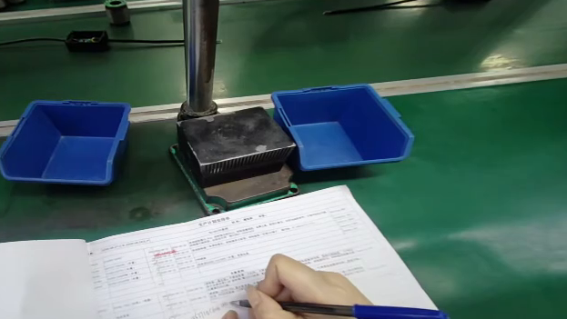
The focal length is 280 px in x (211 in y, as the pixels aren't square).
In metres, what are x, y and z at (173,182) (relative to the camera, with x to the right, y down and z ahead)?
(-0.125, 0.032, 0.315)

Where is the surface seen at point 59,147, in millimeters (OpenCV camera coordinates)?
(-284, -30, 311)

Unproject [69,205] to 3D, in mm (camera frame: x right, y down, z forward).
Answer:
(-233, 62, 257)

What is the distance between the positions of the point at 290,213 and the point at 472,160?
0.25 metres

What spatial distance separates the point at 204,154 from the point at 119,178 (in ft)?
0.45

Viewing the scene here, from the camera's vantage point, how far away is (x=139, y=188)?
29.7 centimetres

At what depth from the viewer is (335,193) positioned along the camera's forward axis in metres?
0.33

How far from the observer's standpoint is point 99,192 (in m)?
0.28

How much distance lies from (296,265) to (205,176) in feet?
0.42

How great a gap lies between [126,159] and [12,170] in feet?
0.42

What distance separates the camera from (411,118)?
1.559 feet

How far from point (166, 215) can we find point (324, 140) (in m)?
0.24

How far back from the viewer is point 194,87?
0.32 m

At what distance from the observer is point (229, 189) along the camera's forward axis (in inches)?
11.58

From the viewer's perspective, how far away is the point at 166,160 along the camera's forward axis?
0.34 metres

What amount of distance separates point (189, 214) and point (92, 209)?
111 mm

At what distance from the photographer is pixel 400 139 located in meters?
0.36

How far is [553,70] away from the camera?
2.106 feet
